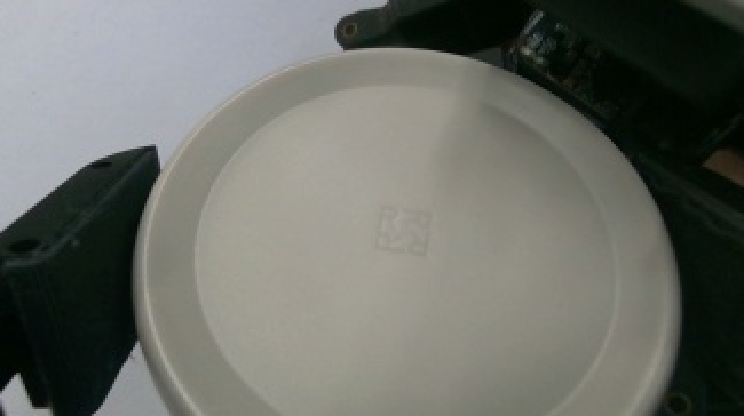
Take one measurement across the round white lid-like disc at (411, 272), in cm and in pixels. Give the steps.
Real span ≈ 7.7 cm
Edge pixels: (136, 272), (674, 272)
Span in the image = 674 - 136 = 538 px
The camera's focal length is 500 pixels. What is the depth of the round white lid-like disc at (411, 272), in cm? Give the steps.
Distance from the camera = focal length × real span / span in the image = 500 × 7.7 / 538 = 7.2 cm
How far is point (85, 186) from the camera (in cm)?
7.6
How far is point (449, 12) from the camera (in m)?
0.124
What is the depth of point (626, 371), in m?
0.065
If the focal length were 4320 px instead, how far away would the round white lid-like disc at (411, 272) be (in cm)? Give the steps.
Distance from the camera = focal length × real span / span in the image = 4320 × 7.7 / 538 = 61.8 cm
